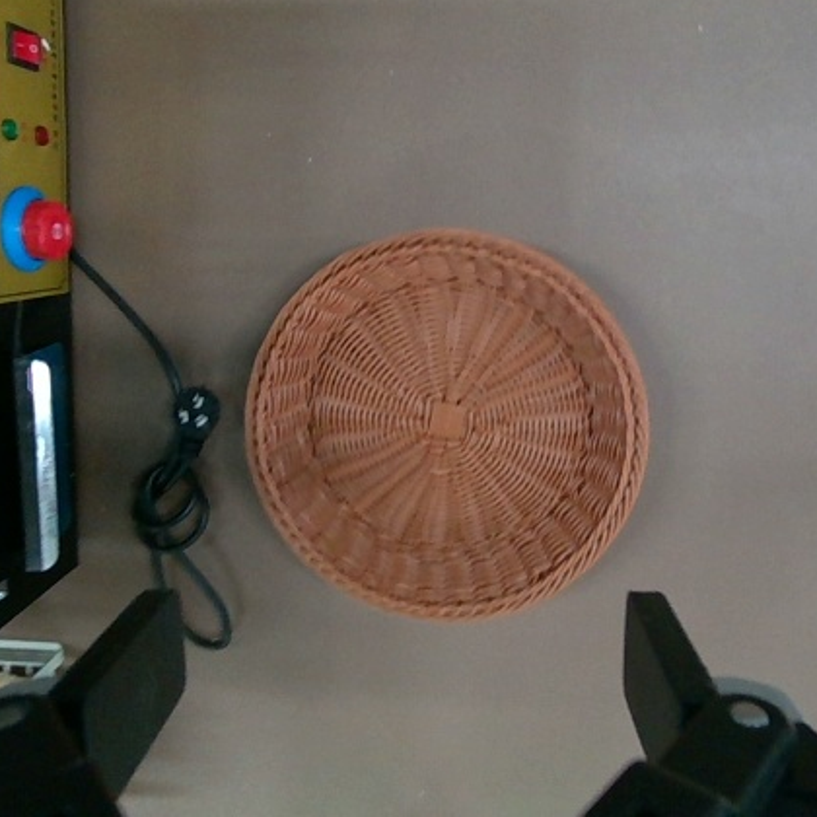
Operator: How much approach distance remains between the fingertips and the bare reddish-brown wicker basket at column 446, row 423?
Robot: 416 millimetres
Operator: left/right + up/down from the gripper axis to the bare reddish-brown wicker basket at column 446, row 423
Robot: 1 millimetre to the left, 66 millimetres down
